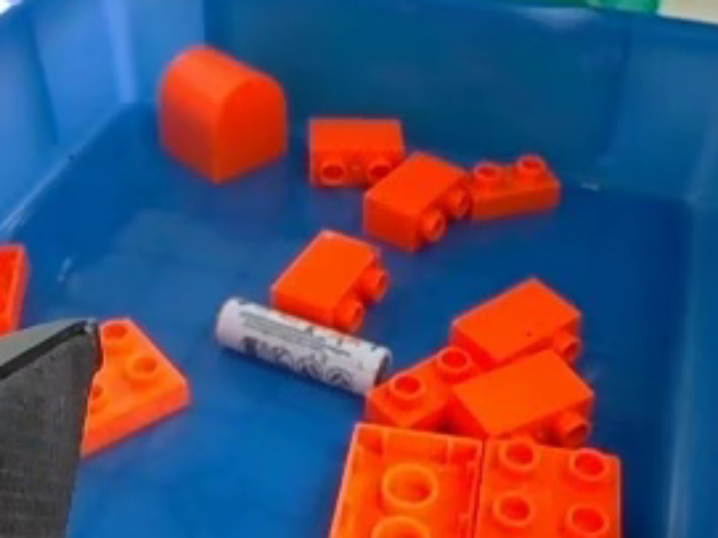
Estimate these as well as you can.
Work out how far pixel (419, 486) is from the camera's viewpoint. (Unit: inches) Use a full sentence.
Looking through the camera, pixel (419, 486) is about 9.0 in away.
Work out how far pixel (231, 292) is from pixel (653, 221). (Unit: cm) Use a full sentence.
Measured in 3D, the distance from pixel (231, 292) to pixel (653, 221) is 12.9 cm.
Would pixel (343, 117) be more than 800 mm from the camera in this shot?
No
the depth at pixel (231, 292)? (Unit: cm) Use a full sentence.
The z-distance from the camera to pixel (231, 292) is 29.3 cm.
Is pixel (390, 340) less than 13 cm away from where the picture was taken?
No
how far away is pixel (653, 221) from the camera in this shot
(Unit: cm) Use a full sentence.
Pixel (653, 221) is at a depth of 31.7 cm.
